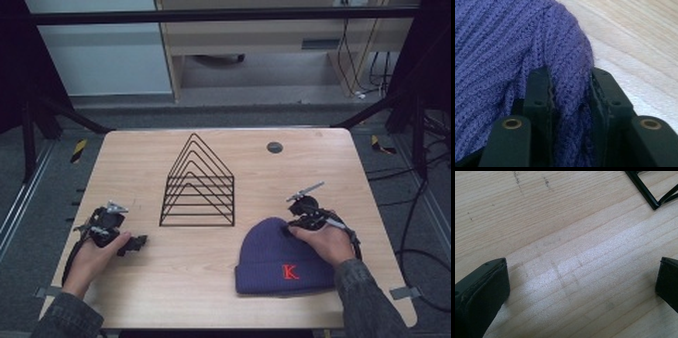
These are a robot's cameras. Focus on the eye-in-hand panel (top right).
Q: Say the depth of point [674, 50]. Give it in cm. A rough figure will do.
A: The depth is 12 cm.
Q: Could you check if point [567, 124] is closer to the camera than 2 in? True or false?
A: false
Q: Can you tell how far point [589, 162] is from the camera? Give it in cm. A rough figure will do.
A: That's 9 cm.
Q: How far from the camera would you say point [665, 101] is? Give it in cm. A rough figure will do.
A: Around 12 cm.
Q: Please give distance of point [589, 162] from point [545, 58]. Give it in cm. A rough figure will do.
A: 4 cm
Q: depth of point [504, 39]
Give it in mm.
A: 103 mm from the camera.
